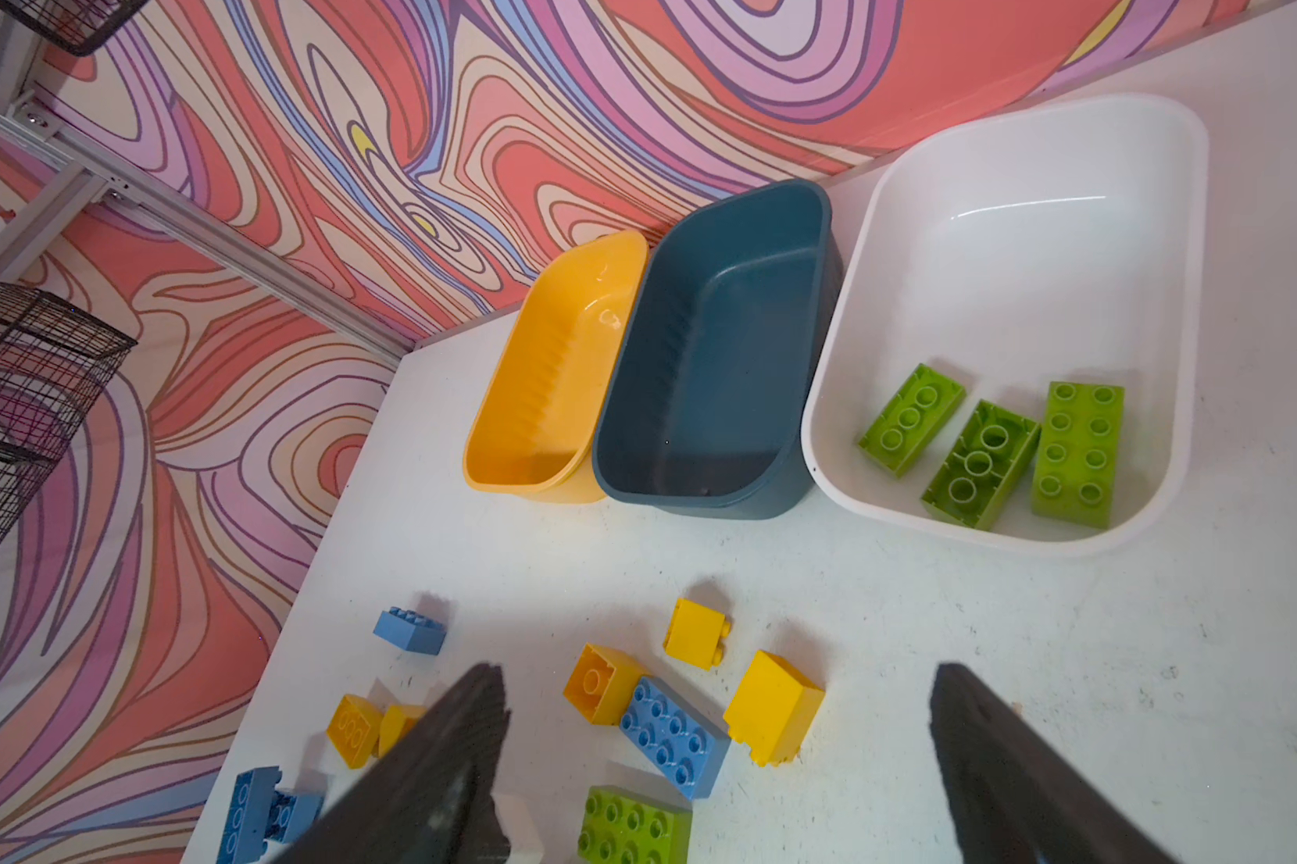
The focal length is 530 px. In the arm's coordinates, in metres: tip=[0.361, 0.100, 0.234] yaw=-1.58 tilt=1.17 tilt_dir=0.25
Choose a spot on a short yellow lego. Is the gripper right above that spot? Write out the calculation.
Short yellow lego: at (773, 705)
Where the gripper would land: (948, 759)
Gap right in the picture ≈ -0.074 m
Gap up in the picture ≈ 0.023 m
Picture right, in the arm's axes = (cos(yaw), sin(yaw)) = (cos(-1.58), sin(-1.58)) = (-0.009, -1.000)
Picture up, in the arm's axes = (-sin(yaw), cos(yaw)) = (1.000, -0.009)
Move = gap right × picture right + gap up × picture up = -0.074 × (-0.009, -1.000) + 0.023 × (1.000, -0.009) = (0.024, 0.074) m
Goal = tip + move = (0.361, 0.100) + (0.024, 0.074) = (0.385, 0.174) m
Length of the move = √(0.024² + 0.074²) = 0.078 m
Lined up (within 0.02 m)? 0.078 ≥ 0.02, so no
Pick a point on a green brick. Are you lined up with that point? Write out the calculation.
Green brick: at (1080, 426)
Where the gripper would land: (948, 759)
Gap right in the picture ≈ 0.102 m
Gap up in the picture ≈ 0.125 m
Picture right, in the arm's axes = (cos(yaw), sin(yaw)) = (cos(-1.58), sin(-1.58)) = (-0.009, -1.000)
Picture up, in the arm's axes = (-sin(yaw), cos(yaw)) = (1.000, -0.009)
Move = gap right × picture right + gap up × picture up = 0.102 × (-0.009, -1.000) + 0.125 × (1.000, -0.009) = (0.124, -0.103) m
Goal = tip + move = (0.361, 0.100) + (0.124, -0.103) = (0.485, -0.003) m
Length of the move = √(0.124² + (-0.103)²) = 0.161 m
Lined up (within 0.02 m)? 0.161 ≥ 0.02, so no
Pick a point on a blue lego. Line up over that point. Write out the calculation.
Blue lego: at (674, 735)
Where the gripper would land: (948, 759)
Gap right in the picture ≈ -0.144 m
Gap up in the picture ≈ 0.016 m
Picture right, in the arm's axes = (cos(yaw), sin(yaw)) = (cos(-1.58), sin(-1.58)) = (-0.009, -1.000)
Picture up, in the arm's axes = (-sin(yaw), cos(yaw)) = (1.000, -0.009)
Move = gap right × picture right + gap up × picture up = -0.144 × (-0.009, -1.000) + 0.016 × (1.000, -0.009) = (0.017, 0.144) m
Goal = tip + move = (0.361, 0.100) + (0.017, 0.144) = (0.378, 0.244) m
Length of the move = √(0.017² + 0.144²) = 0.145 m
Lined up to begin with (within 0.02 m)? 0.145 ≥ 0.02, so no
